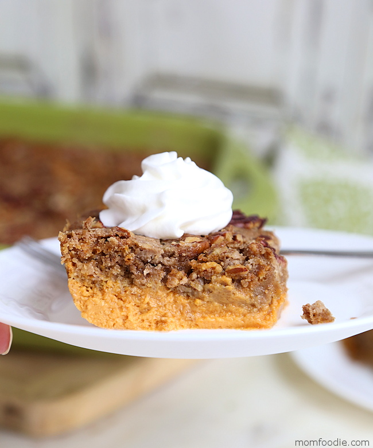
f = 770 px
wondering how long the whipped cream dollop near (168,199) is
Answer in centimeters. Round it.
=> about 5 cm
